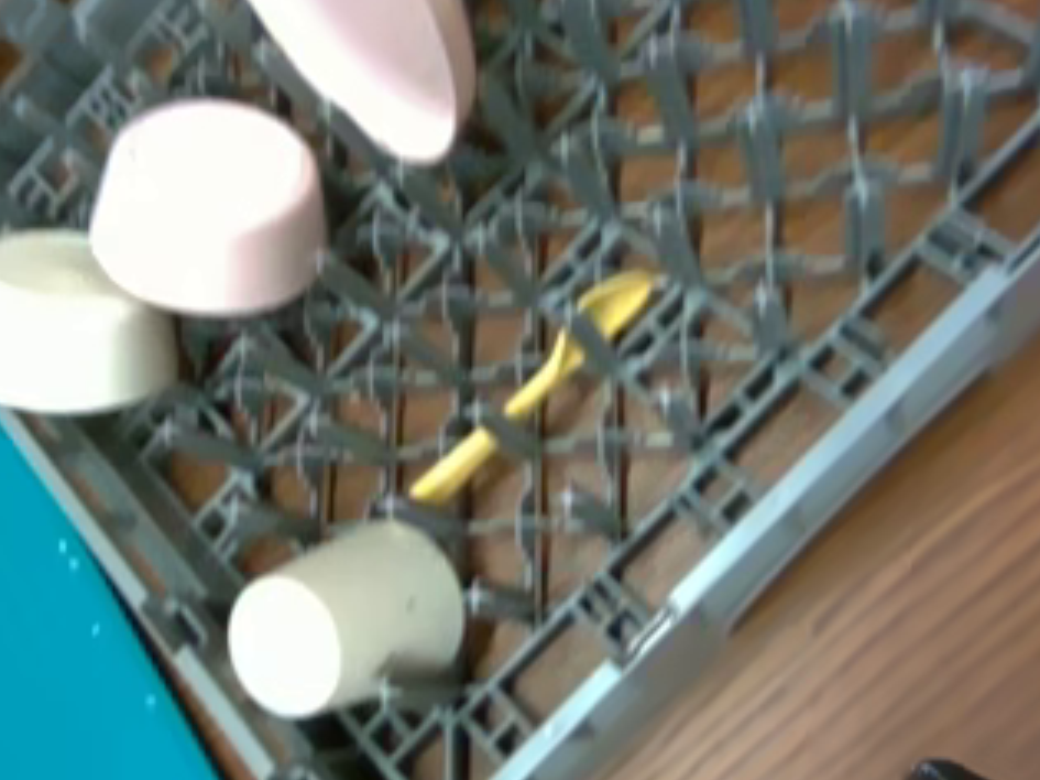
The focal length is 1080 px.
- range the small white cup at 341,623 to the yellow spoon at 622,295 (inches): 8
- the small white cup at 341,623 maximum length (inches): 4
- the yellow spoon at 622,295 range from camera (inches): 19
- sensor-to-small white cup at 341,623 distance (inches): 17
